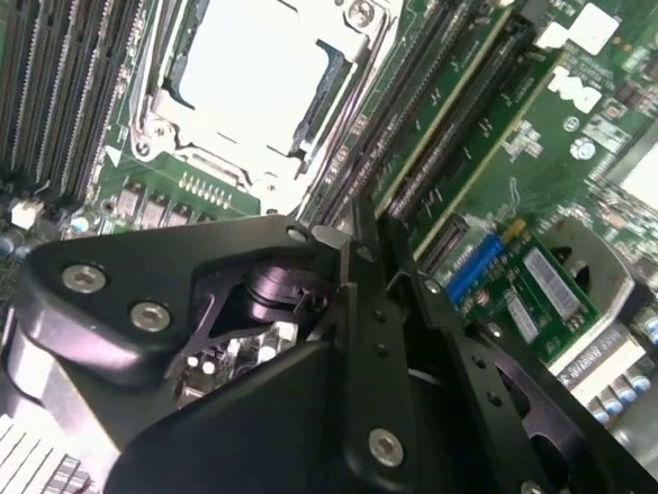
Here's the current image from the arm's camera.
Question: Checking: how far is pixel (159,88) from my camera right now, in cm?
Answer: ~15.9 centimeters

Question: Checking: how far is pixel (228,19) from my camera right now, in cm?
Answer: ~14.6 centimeters

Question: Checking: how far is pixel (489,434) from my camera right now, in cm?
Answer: ~7.5 centimeters

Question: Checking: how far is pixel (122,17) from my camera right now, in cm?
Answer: ~15.3 centimeters

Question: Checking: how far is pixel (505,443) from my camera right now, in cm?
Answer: ~7.4 centimeters

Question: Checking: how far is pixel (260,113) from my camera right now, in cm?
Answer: ~16.1 centimeters

